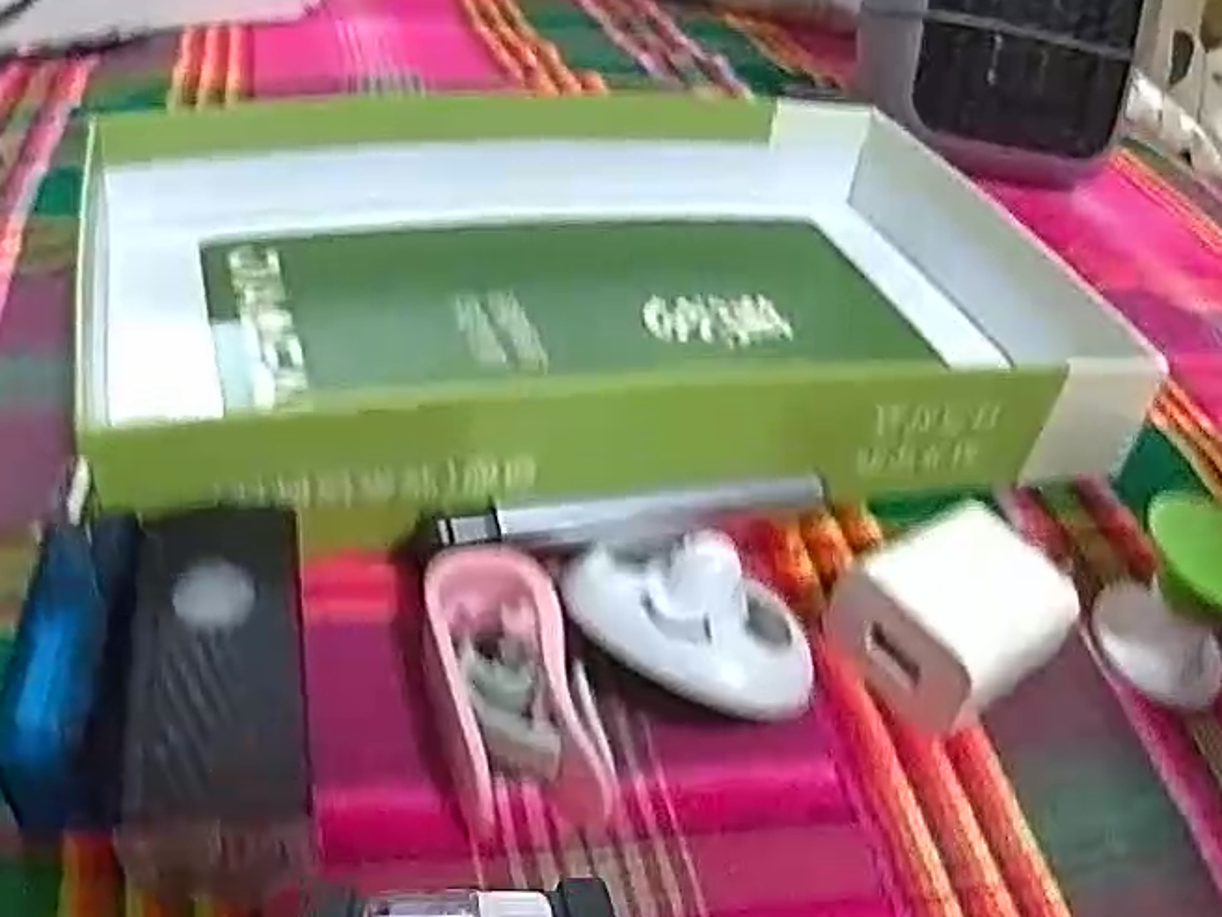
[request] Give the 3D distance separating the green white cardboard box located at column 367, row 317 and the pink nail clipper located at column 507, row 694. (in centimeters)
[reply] 13
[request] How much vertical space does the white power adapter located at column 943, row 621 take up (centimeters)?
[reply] 2
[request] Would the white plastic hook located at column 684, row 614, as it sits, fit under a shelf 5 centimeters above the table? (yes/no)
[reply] yes
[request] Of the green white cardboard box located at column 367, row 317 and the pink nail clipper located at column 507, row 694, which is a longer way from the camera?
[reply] green white cardboard box
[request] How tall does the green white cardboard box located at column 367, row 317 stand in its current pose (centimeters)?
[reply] 4
